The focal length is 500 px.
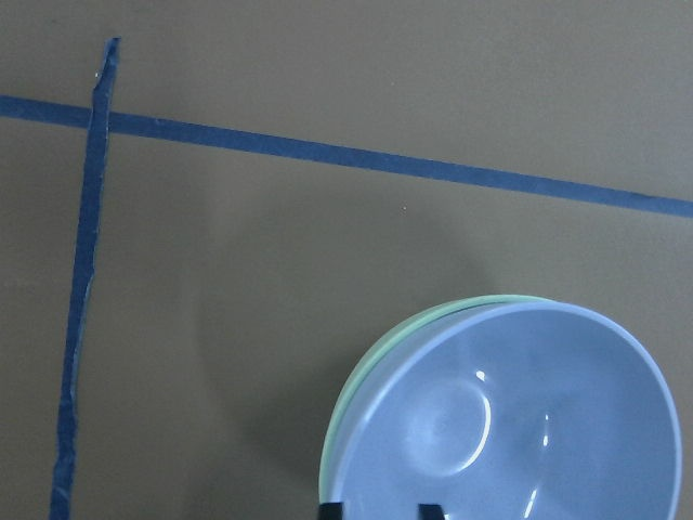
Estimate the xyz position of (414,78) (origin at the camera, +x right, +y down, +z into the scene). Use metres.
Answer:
(0.035, -0.096, 0.262)

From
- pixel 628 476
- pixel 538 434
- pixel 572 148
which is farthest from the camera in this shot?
pixel 572 148

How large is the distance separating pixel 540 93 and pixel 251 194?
0.166m

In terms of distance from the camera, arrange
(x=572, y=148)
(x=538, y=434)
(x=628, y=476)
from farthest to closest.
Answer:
(x=572, y=148) > (x=538, y=434) > (x=628, y=476)

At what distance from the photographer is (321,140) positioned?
0.255 m

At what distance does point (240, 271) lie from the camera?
9.84 inches

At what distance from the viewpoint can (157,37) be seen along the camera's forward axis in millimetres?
239

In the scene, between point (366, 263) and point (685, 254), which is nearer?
point (366, 263)

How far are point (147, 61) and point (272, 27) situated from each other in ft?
0.203

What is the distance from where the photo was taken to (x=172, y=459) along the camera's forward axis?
24.8 cm

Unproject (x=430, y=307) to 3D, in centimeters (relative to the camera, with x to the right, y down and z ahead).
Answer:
(4.5, 2.4, 26.8)

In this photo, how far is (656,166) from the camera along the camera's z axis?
0.949ft

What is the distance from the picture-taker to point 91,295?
0.781 ft

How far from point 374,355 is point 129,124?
160mm

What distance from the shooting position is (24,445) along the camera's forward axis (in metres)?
0.235

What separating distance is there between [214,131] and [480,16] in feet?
0.499

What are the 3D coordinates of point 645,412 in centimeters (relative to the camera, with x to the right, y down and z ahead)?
(13.4, 6.7, 22.4)

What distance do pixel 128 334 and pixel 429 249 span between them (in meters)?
0.157

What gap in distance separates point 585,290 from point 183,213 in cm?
22.2

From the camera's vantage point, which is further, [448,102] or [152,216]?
[448,102]

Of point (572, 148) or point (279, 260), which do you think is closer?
point (279, 260)

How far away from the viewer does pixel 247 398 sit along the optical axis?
0.830 feet

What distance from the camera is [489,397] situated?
25.2 cm
